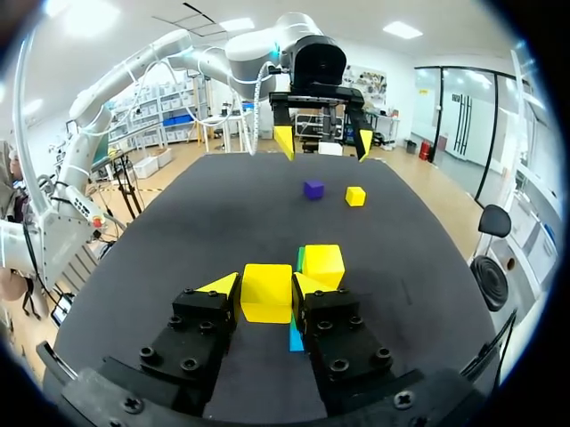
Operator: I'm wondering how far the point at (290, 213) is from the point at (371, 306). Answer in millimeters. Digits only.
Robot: 214
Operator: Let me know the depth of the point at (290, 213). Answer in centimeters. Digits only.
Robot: 34.5
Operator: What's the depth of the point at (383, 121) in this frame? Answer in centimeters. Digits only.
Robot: 344.0
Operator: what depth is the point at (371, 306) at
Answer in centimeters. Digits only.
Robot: 18.1
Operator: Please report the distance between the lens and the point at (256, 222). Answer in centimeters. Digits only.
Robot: 32.5
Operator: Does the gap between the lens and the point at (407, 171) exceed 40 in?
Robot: yes
